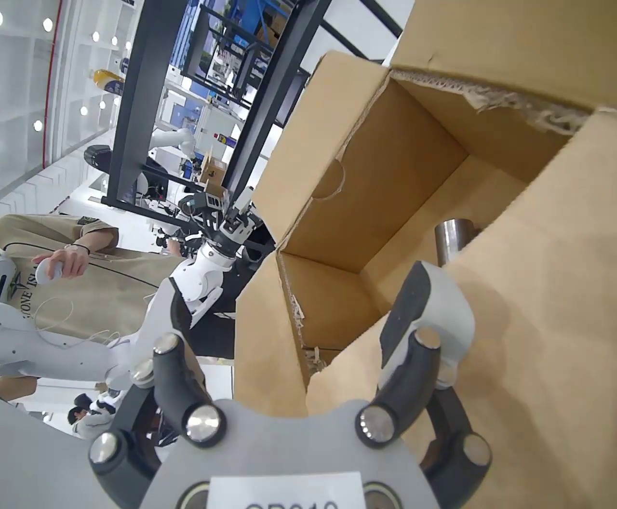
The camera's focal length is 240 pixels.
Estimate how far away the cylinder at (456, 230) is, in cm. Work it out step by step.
Real size: about 4.4 cm
Edge pixels: (436, 249), (469, 219)
Apparent size = sqrt((469 - 436)^2 + (249 - 219)^2) = 45 px
Distance from the camera = focal length * real size / apparent size = 240 * 4.4 / 45 = 23.5 cm
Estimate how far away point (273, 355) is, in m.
0.243
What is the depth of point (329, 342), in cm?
24.6
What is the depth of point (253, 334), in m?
0.286
